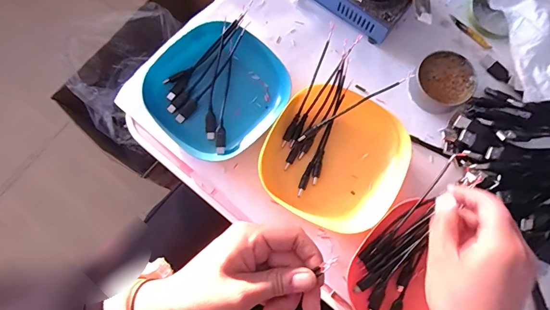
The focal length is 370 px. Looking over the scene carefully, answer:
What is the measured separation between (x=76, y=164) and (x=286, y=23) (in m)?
0.847

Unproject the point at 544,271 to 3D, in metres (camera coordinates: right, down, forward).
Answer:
(0.272, 0.117, 0.368)

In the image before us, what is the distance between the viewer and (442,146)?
39.9cm

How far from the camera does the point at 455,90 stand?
1.335 ft

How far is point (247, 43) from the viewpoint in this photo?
0.411 metres

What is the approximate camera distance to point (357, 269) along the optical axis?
36.2 centimetres

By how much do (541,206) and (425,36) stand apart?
0.223m

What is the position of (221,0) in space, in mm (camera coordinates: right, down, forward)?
(-65, -188, 446)

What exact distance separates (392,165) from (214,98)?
0.205 m

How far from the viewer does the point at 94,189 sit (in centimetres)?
110.2

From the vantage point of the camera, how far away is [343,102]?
39.1cm

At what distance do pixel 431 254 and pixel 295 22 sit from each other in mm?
295

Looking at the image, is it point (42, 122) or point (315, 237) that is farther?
point (42, 122)

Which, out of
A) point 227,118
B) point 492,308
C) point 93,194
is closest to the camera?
point 492,308

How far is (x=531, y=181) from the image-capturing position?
38.7 cm

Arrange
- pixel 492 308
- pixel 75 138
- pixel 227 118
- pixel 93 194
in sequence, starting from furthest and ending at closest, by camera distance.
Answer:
pixel 93 194, pixel 75 138, pixel 227 118, pixel 492 308

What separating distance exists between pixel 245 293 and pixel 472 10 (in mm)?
415

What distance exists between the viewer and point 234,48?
412 millimetres

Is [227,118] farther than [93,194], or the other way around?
[93,194]

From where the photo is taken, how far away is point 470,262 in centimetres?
26.4

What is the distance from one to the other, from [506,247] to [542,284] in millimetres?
167

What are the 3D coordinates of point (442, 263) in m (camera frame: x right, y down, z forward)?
(0.129, 0.084, 0.283)

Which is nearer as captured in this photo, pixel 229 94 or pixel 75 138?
pixel 229 94
